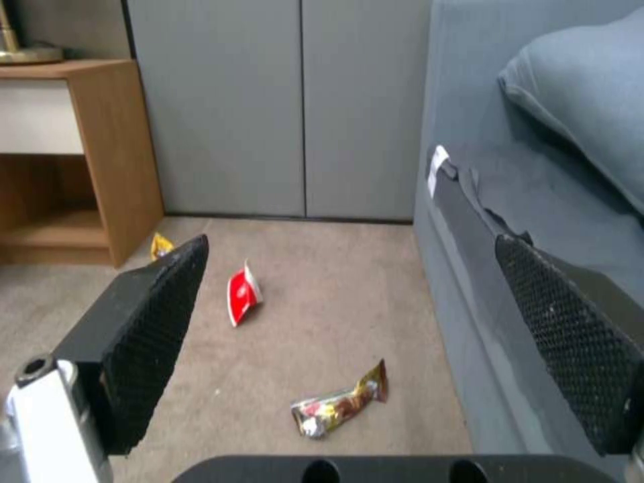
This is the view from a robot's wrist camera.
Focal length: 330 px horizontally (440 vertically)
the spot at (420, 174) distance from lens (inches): 41.4
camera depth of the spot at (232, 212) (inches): 51.3
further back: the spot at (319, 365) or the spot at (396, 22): spot at (396, 22)
